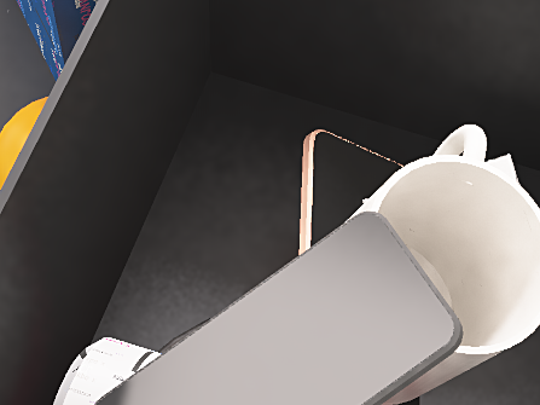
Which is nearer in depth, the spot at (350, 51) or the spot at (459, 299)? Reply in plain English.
The spot at (459, 299), I think.
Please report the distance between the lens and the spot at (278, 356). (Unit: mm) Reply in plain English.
498 mm.
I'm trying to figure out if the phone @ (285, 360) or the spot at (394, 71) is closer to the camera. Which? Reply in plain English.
It's the phone @ (285, 360).
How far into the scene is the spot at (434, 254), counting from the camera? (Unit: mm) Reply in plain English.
Close to 624 mm.
